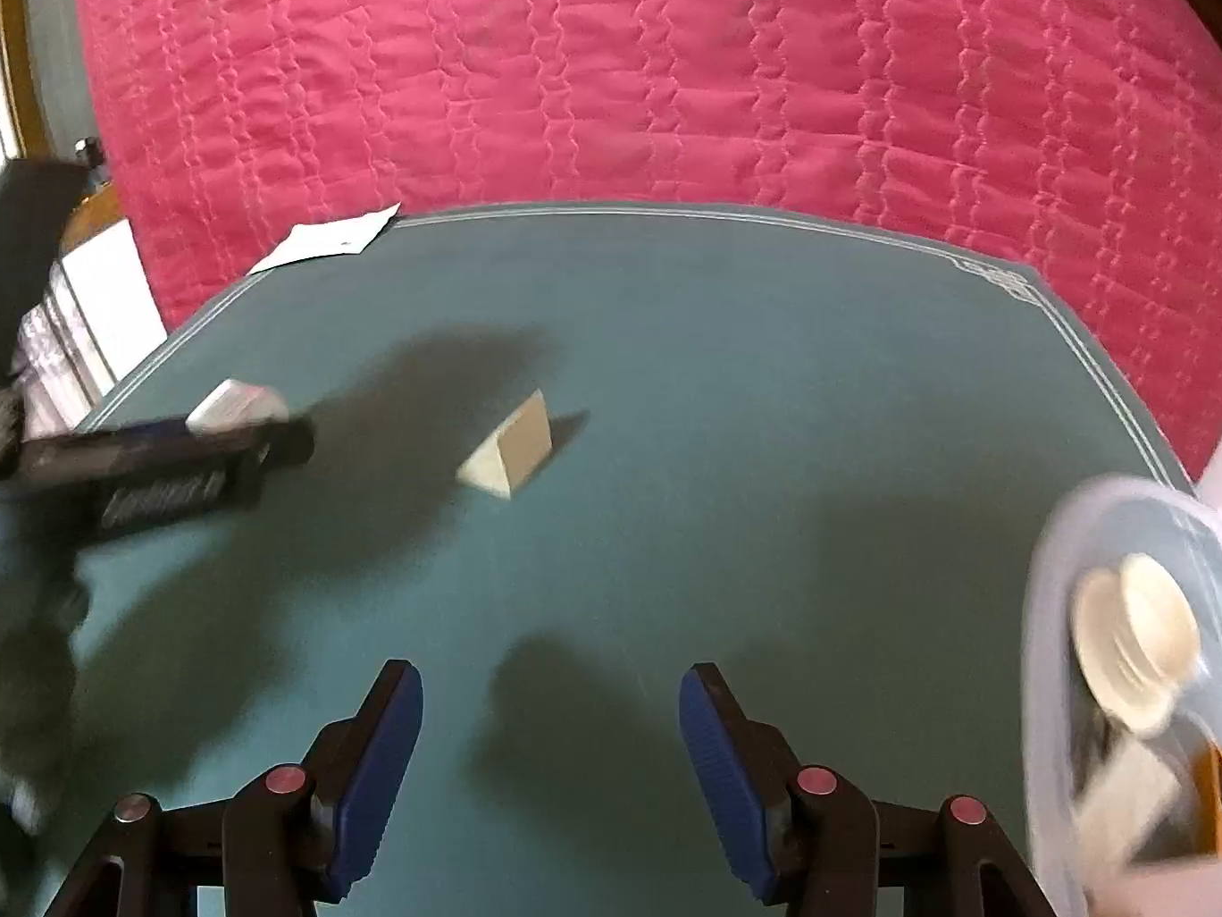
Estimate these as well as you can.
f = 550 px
longest dimension the plain wooden block located at (518, 444)
Use centimeters. Just the number. 3.6
Tell me the distance from the camera to the plain wooden block located at (518, 444). Use centimeters. Just the number. 19.3
